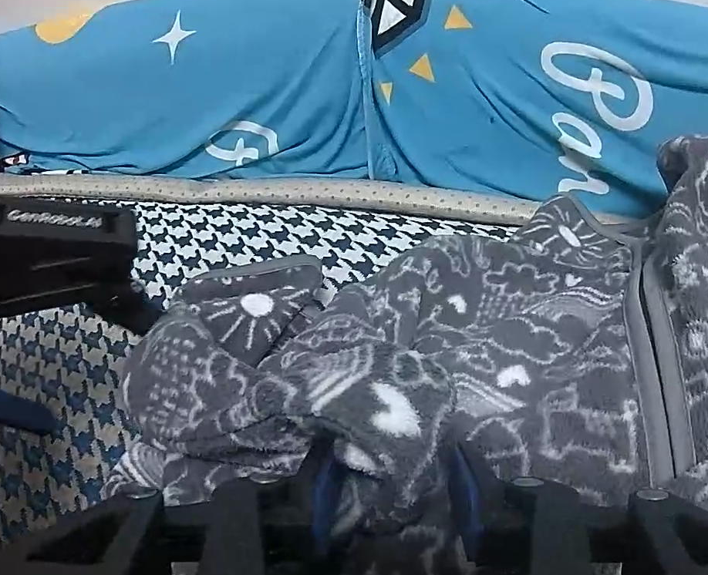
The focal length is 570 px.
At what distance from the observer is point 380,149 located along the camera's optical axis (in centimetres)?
42.7

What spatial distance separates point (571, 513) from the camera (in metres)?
0.079

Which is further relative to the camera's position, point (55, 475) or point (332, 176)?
point (332, 176)

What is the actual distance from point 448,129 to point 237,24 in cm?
20.2

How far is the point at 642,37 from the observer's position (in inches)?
13.31

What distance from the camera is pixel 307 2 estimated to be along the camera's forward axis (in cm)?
42.0

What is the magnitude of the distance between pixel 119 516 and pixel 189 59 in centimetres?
46.5

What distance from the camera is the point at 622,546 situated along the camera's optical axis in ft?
0.248

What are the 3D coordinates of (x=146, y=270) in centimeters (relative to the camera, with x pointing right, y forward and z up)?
(-14.8, 39.3, 1.3)

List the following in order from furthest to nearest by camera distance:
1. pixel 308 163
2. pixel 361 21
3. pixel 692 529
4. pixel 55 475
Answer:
pixel 308 163
pixel 361 21
pixel 55 475
pixel 692 529

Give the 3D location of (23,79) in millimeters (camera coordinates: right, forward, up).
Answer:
(-374, 540, 237)

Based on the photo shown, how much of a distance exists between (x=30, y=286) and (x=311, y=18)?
32.5 centimetres

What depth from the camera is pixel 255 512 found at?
0.270 feet

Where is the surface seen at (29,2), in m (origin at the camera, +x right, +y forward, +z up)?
(-0.422, 0.587, 0.369)

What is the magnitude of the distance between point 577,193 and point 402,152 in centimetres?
13.2

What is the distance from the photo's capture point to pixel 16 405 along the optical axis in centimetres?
25.5

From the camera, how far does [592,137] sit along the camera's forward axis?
0.372m

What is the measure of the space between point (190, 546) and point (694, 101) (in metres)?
0.402

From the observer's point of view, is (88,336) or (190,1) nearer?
(88,336)

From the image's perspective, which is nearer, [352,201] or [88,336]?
[88,336]

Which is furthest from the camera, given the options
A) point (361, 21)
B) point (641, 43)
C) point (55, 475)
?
point (361, 21)

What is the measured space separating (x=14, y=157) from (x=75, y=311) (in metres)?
0.344

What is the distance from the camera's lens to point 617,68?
34.9cm
